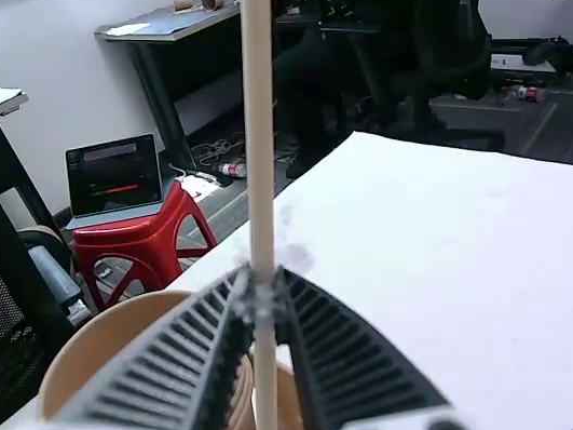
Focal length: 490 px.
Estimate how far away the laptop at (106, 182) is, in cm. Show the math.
Real size ≈ 21.8 cm
Edge pixels: (69, 190), (159, 172)
Size in pixels = sqrt((159 - 69)^2 + (190 - 172)^2) = 92 px
Distance = focal length * real size / size in pixels = 490 * 21.8 / 92 = 116.1 cm
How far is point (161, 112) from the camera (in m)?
2.008
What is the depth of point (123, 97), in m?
2.086
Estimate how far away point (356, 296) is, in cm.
40.9
